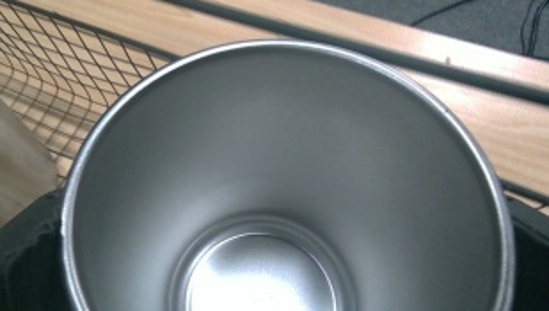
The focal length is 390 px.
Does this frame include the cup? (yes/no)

Yes

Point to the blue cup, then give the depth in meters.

This image doesn't seem to have a blue cup in it.

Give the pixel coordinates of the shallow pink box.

This photo doesn't show any shallow pink box.

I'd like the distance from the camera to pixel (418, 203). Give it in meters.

0.087 metres

